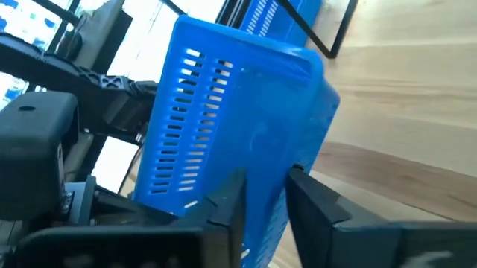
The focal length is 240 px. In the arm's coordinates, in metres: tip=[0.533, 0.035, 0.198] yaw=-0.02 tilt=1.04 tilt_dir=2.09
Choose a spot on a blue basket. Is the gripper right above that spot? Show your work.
Blue basket: pixel (246, 103)
Spot straight below the gripper: (269, 176)
Offset right in the picture ≈ -0.024 m
Offset up in the picture ≈ 0.058 m
Picture right, in the arm's axes = (cos(yaw), sin(yaw)) = (cos(-0.02), sin(-0.02)) = (1.000, -0.020)
Picture up, in the arm's axes = (-sin(yaw), cos(yaw)) = (0.020, 1.000)
Move = offset right × picture right + offset up × picture up = -0.024 × (1.000, -0.020) + 0.058 × (0.020, 1.000) = (-0.023, 0.058) m
New position = tip + move = (0.533, 0.035) + (-0.023, 0.058) = (0.510, 0.093) m
Distance to move = √((-0.023)² + 0.058²) = 0.062 m
Lined up (within 0.02 m)? 0.062 ≥ 0.02, so no
